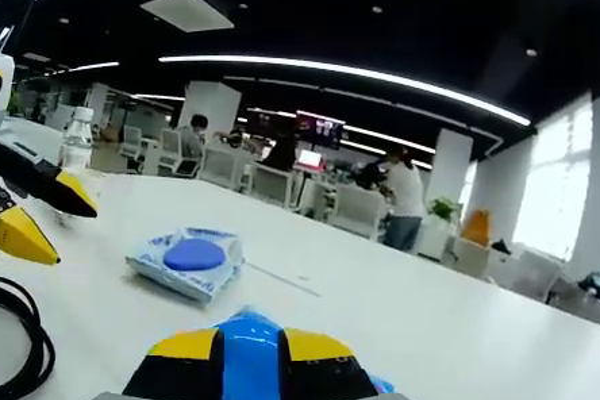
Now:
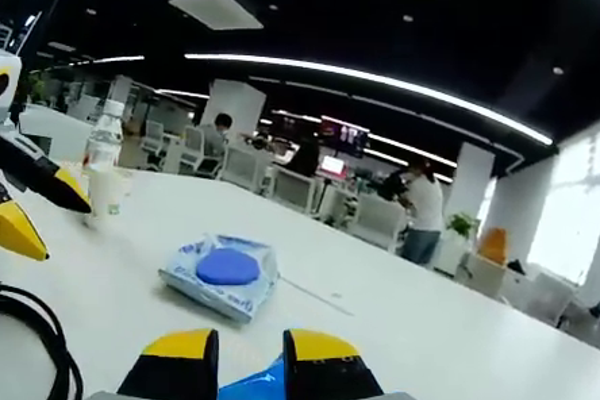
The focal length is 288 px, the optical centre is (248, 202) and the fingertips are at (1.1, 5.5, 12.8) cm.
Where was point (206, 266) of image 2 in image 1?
[173, 255]
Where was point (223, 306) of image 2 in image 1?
[186, 288]
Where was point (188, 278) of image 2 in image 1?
[153, 263]
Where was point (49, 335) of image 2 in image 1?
[27, 316]
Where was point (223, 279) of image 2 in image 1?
[188, 264]
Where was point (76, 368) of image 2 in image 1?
[49, 341]
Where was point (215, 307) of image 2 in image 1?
[180, 290]
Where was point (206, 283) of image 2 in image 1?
[171, 268]
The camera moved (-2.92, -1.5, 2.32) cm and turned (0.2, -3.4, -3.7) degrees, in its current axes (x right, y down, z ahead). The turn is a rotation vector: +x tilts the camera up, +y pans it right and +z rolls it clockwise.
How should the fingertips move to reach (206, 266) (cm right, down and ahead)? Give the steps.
Match in image 1: (173, 255)
Lens distortion: too large to triangulate
Depth by eye: about 34.7 cm
Right of the camera: about -5.3 cm
Down from the camera: about 7.9 cm
Offset = (right, down, depth) - fingertips = (-5.3, 7.9, 34.7) - (1.1, 5.5, 12.8) = (-6.4, 2.4, 21.9) cm
Between the fingers? no
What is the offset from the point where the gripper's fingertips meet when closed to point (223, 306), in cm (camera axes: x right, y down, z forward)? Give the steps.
Match in image 1: (186, 288)
Lens distortion: too large to triangulate
Depth by eye: about 27.6 cm
Right of the camera: about -2.5 cm
Down from the camera: about 10.4 cm
Offset = (right, down, depth) - fingertips = (-2.5, 10.4, 27.6) - (1.1, 5.5, 12.8) = (-3.6, 4.9, 14.8) cm
Between the fingers? no
